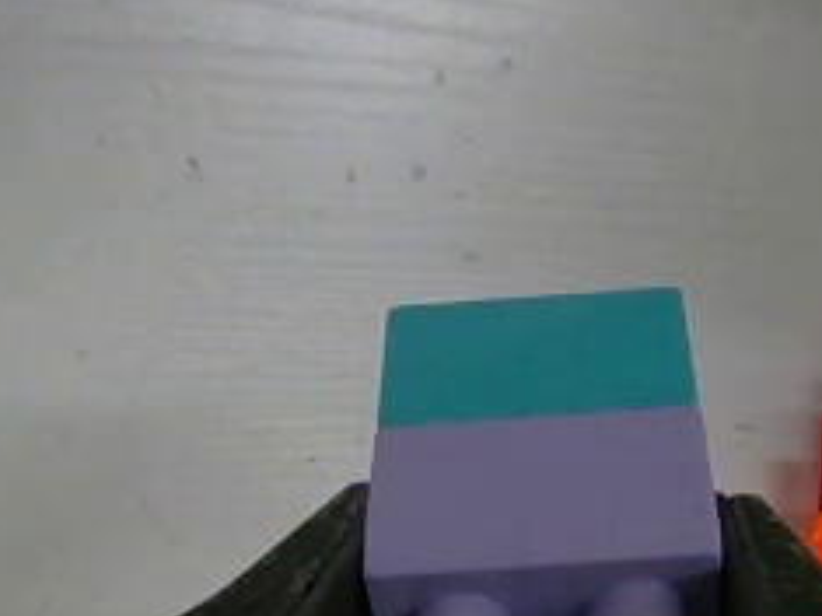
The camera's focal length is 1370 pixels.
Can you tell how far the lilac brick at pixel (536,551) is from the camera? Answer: about 12.2 centimetres
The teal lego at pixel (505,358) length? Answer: about 3.1 centimetres
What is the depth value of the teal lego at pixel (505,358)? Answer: about 14.1 centimetres
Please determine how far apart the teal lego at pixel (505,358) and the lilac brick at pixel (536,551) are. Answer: about 2.6 centimetres
